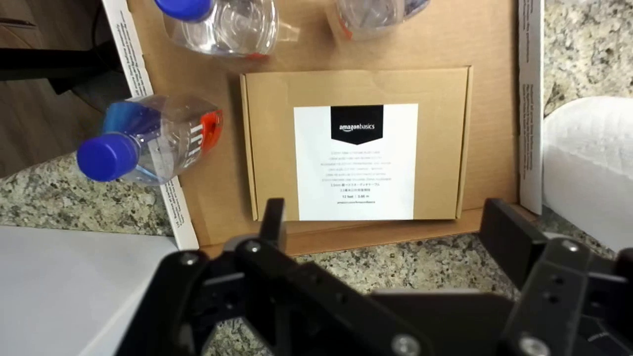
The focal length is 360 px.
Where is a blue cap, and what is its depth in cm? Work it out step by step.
Location: (109, 152)
Edges: (100, 136), (115, 178)
Apparent size = √((115 - 100)² + (178 - 136)²) = 45 px
Actual size ≈ 2.9 cm
Depth = focal length × actual size / apparent size = 360 × 2.9 / 45 = 23.2 cm
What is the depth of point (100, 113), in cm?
131.5
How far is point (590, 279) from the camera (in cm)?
10.8
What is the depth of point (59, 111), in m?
1.32
